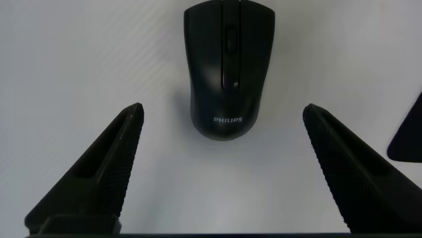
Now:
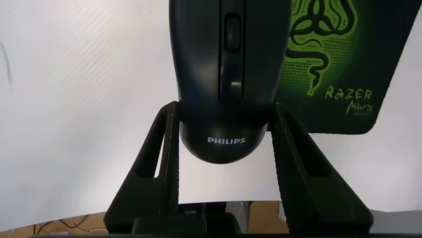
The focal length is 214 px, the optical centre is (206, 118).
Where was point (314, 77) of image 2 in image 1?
out of view
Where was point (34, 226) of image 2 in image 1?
out of view
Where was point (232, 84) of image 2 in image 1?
moved
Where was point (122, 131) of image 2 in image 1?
[302, 162]
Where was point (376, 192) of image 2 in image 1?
out of view
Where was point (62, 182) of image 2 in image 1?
[218, 209]
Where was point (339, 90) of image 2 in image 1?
out of view
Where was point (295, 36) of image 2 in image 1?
out of view
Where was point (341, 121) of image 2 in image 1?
out of view
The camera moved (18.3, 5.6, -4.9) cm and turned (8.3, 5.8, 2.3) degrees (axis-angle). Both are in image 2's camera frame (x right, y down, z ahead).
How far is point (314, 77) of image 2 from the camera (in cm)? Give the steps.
Match in image 1: out of view, so can't triangulate
Depth by eye ≈ 27.7 cm
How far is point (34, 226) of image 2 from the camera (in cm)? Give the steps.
Match in image 1: out of view, so can't triangulate
Depth by eye ≈ 29.5 cm
